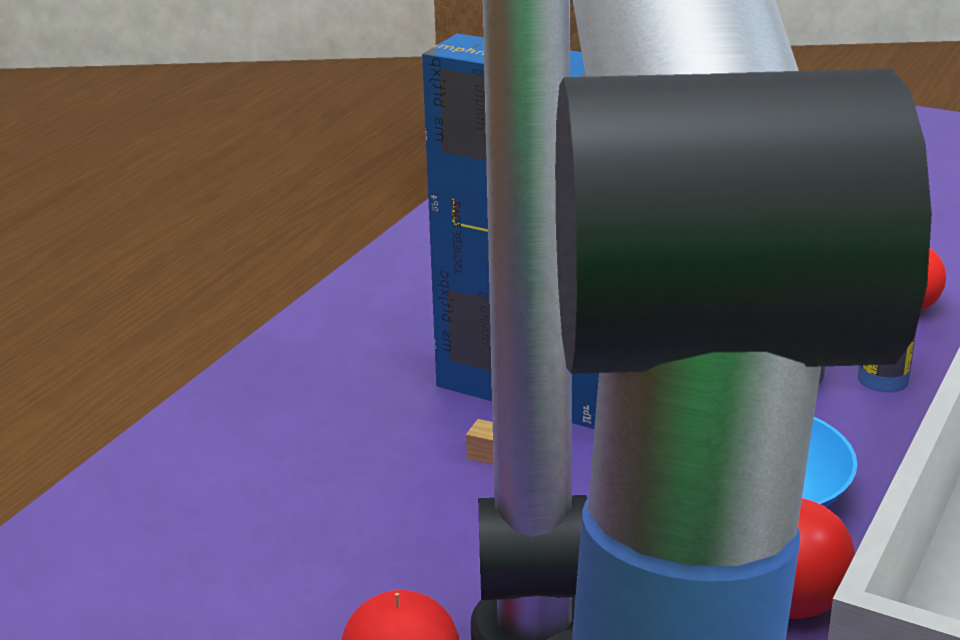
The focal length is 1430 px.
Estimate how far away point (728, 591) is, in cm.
30.9
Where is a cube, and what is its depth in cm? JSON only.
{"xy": [480, 442], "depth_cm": 112.5}
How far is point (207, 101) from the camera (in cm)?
362.7
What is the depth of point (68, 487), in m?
1.116
